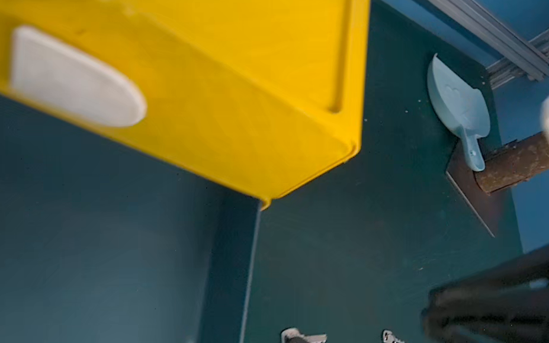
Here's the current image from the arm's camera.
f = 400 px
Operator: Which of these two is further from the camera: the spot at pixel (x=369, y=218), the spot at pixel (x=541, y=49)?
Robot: the spot at pixel (x=541, y=49)
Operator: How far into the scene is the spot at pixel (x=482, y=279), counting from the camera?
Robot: ~0.168 m
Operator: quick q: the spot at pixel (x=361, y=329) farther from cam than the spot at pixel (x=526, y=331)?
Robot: yes
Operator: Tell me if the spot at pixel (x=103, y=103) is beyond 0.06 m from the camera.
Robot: yes
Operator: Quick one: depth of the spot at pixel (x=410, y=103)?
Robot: ~0.558 m
